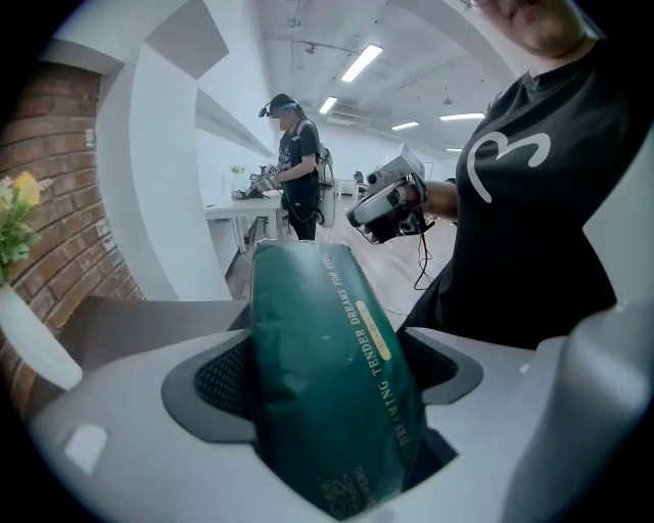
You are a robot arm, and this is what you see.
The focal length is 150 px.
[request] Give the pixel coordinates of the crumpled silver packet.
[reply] This photo doesn't show any crumpled silver packet.
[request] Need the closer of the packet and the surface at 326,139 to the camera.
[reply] The packet.
